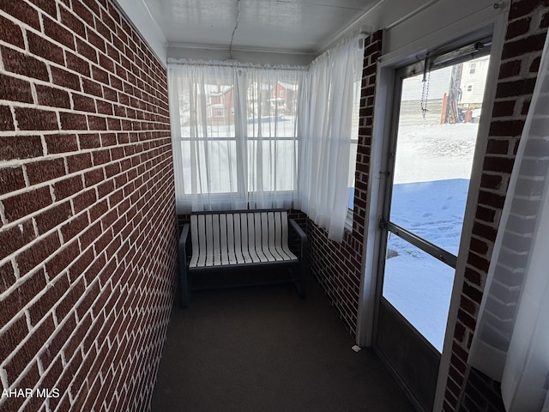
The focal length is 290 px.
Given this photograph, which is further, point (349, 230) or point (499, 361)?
point (349, 230)

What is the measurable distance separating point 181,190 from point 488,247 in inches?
107

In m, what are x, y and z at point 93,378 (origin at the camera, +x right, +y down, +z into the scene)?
(-0.66, 0.63, 1.07)

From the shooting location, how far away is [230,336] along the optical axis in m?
2.40

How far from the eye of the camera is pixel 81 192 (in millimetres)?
1018

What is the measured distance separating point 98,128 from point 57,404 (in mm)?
949

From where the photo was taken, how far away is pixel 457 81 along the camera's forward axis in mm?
1448

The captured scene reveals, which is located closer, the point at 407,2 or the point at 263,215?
the point at 407,2

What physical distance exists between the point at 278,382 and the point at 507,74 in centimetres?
208

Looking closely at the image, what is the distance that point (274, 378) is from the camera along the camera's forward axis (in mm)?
2020

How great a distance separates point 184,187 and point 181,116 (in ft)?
2.40

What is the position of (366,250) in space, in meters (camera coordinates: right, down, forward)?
(0.66, 0.32, 2.09)

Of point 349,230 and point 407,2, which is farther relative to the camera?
point 349,230

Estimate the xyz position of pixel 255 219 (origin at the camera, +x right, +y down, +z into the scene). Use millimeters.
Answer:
(-213, 147, 3219)

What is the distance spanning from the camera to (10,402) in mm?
642

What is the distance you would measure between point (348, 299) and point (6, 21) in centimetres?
245

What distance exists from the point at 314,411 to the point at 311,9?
260 centimetres

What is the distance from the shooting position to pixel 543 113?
0.88 m

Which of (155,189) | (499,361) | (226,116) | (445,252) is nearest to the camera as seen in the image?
(499,361)

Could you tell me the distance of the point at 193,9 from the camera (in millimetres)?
2020

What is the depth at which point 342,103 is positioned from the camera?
2.21m

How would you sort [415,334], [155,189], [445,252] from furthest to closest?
1. [155,189]
2. [415,334]
3. [445,252]

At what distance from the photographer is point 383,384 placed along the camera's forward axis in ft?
6.42
